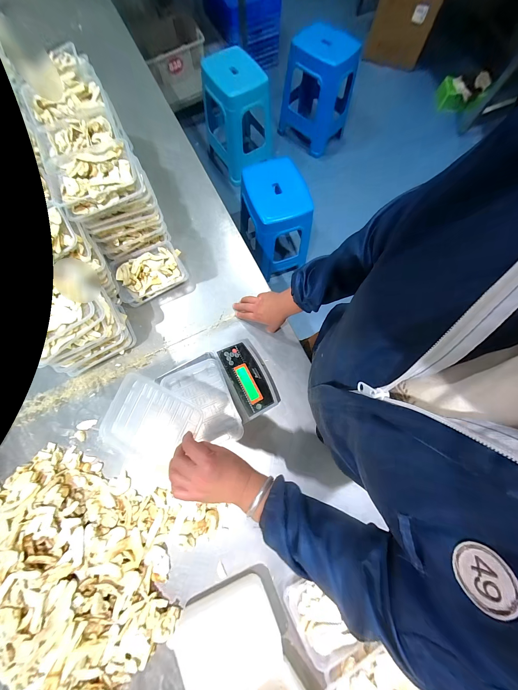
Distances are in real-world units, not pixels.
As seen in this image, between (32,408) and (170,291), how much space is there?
0.47 meters

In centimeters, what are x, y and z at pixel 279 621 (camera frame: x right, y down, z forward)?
(4.4, 59.9, 51.3)

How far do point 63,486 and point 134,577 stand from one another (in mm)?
249

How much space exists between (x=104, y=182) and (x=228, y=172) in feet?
4.84

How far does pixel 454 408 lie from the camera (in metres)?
0.15

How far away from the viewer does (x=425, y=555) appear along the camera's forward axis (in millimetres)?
164

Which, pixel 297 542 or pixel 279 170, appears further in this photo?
pixel 279 170

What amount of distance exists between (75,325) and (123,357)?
17.5 centimetres

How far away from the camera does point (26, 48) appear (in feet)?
2.89

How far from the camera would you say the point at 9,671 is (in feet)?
1.43

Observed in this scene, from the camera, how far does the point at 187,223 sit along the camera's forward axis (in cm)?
74.6

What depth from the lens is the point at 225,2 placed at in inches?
63.31

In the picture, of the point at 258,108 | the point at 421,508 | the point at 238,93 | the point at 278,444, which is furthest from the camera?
the point at 258,108

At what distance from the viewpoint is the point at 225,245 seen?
28.04 inches

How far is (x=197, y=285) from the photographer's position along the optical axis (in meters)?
0.69

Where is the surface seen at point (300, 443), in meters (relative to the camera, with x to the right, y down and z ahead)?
(0.103, 0.245, 0.591)

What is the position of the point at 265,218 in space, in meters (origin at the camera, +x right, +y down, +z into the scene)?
(0.029, -0.577, 1.076)

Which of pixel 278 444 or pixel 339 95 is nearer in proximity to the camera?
pixel 278 444

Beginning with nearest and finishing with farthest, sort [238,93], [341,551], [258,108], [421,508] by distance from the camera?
[421,508] < [341,551] < [238,93] < [258,108]

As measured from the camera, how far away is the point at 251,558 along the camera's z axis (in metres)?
0.54

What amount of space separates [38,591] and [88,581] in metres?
0.08

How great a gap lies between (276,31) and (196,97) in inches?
29.08

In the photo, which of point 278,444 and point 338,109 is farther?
point 338,109
